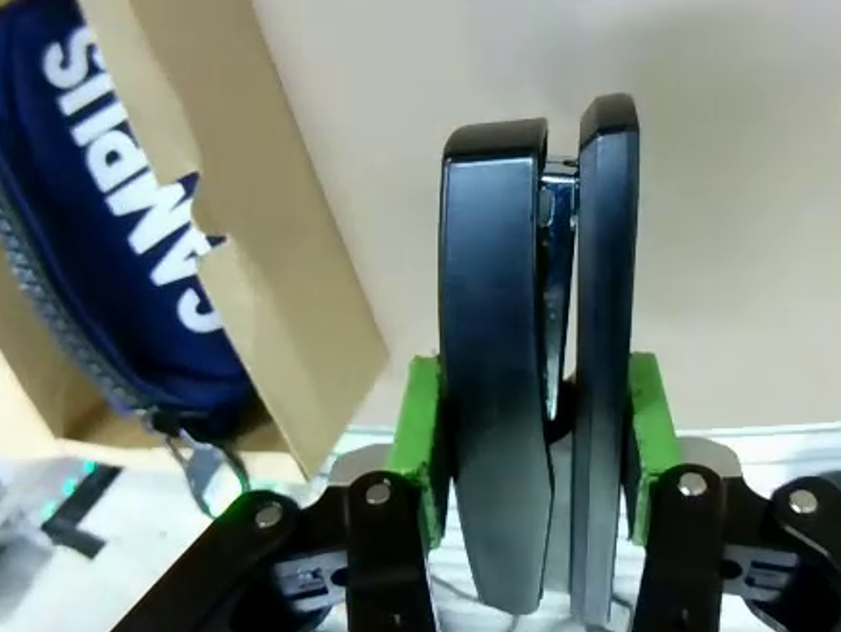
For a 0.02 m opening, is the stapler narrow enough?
nope
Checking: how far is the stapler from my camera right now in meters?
0.119
